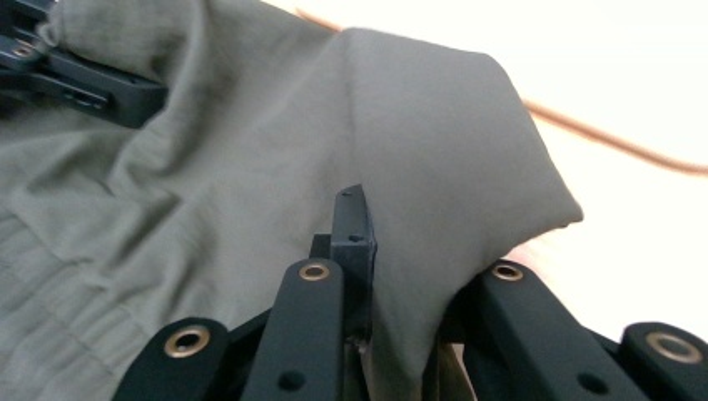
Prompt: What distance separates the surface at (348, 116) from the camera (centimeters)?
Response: Roughly 13.4 cm.

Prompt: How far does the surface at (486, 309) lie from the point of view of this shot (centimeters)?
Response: Roughly 6.5 cm.

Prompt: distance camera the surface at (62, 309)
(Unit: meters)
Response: Roughly 0.115 m.

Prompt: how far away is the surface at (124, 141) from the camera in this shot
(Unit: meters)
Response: Roughly 0.156 m.

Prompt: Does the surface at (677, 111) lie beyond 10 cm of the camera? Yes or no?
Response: Yes.

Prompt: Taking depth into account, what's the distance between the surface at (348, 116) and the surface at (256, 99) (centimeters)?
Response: Roughly 5.3 cm.

